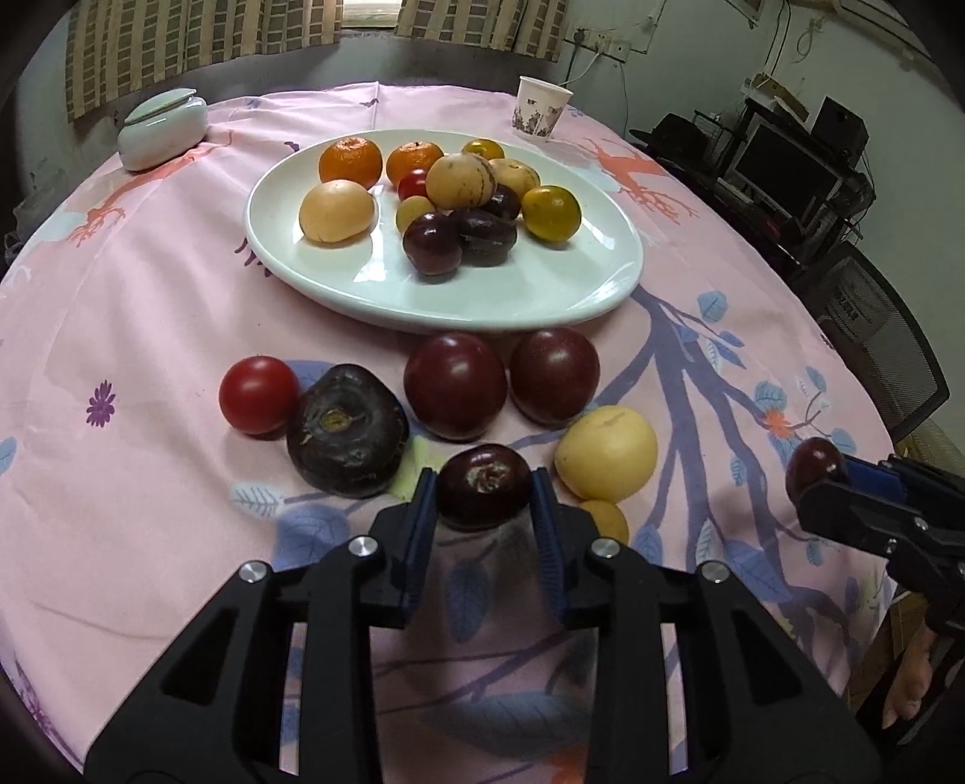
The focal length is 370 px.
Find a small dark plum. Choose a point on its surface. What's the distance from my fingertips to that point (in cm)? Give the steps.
Where the fingertips would meet: pixel (481, 479), depth ≈ 13.1 cm
Small dark plum: pixel (482, 494), depth ≈ 10.4 cm
Ahead = object depth - fingertip depth = 10.4 - 13.1 = -2.7 cm
Right of the fingertips ≈ 0.0 cm
Down from the fingertips ≈ -0.2 cm
Distance = √(ahead² + right² + down²) = √((-2.7)² + 0.0² + (-0.2)²) = 2.7 cm
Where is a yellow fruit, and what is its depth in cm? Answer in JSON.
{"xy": [606, 453], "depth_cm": 12.2}
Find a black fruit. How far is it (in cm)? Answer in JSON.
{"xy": [347, 439], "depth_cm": 11.6}
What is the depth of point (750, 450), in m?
0.17
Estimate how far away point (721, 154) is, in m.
1.09
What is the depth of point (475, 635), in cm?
10.2
